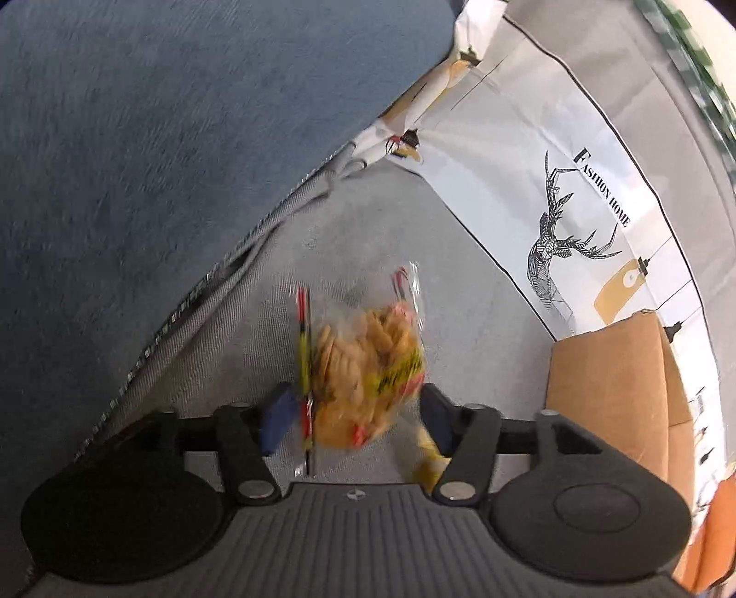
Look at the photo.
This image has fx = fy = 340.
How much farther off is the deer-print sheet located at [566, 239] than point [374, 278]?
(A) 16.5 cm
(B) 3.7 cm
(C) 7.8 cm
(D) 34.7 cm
A
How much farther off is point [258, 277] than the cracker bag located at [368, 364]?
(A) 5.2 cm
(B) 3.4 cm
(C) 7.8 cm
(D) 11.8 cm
B
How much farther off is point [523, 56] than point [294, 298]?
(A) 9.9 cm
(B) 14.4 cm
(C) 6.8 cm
A
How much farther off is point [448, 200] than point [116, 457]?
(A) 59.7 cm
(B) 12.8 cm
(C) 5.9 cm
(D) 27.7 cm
D
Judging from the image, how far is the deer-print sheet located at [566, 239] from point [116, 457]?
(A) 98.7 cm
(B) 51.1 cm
B
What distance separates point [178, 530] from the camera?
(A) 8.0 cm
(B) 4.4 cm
B
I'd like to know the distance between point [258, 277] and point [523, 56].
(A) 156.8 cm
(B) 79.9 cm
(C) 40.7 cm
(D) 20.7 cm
C
